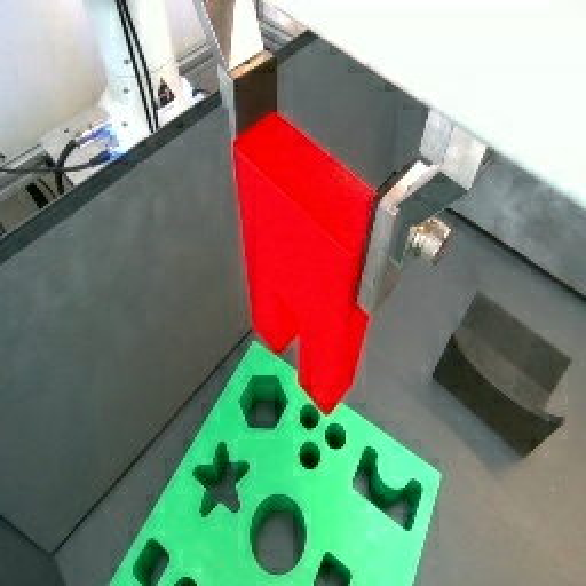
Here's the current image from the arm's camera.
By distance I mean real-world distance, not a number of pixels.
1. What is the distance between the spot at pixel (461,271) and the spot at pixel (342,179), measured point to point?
471 millimeters
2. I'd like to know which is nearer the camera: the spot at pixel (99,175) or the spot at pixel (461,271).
the spot at pixel (99,175)
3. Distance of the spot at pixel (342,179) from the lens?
139 millimeters
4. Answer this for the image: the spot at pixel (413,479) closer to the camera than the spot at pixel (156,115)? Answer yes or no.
yes
